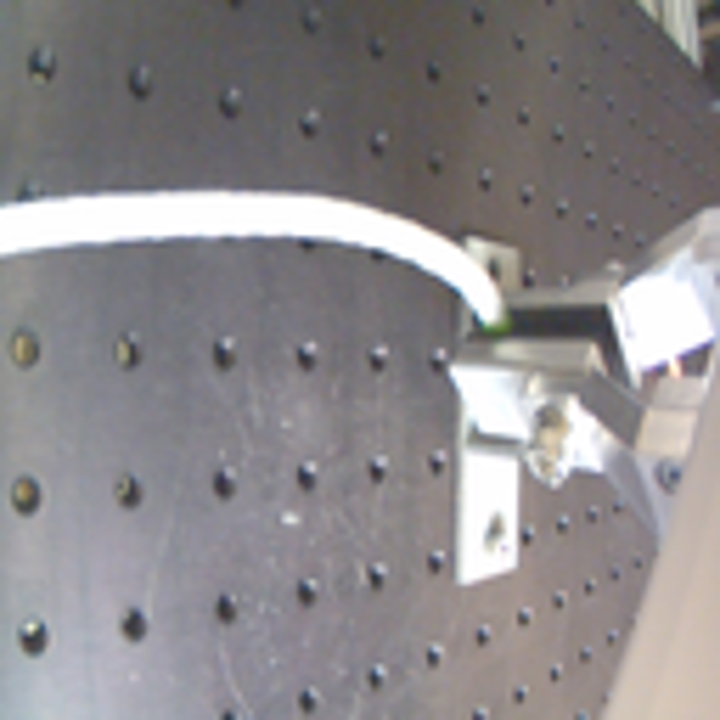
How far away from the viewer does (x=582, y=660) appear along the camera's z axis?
0.805 feet

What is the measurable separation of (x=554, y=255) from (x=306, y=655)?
0.151 m

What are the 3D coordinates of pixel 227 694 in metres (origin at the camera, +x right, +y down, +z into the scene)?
(-0.033, 0.064, 0.144)

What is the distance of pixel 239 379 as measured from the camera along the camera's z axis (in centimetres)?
14.9

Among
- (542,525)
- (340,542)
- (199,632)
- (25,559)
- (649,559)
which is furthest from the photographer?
(649,559)

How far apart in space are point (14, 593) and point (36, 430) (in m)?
0.028

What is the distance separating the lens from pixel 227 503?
0.478ft

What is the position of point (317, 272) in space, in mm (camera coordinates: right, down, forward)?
(-11, -19, 164)

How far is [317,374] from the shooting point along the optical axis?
6.41 inches

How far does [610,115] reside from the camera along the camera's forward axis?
0.267 meters

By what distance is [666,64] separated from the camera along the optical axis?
0.316m

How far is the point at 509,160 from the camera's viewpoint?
0.216 m

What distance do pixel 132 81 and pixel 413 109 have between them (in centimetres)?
9.0

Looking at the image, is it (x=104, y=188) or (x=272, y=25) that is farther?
(x=272, y=25)

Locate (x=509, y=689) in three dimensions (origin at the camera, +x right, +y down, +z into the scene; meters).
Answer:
(0.058, 0.093, 0.211)

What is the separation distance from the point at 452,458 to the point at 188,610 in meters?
0.094

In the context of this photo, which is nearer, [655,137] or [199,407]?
[199,407]

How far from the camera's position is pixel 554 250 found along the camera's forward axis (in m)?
0.231

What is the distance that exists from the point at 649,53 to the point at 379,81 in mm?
214

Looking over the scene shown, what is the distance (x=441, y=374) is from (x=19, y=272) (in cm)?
12.7

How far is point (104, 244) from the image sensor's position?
0.129 m

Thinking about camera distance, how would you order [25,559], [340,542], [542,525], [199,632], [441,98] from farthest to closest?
[542,525] > [441,98] > [340,542] > [199,632] > [25,559]
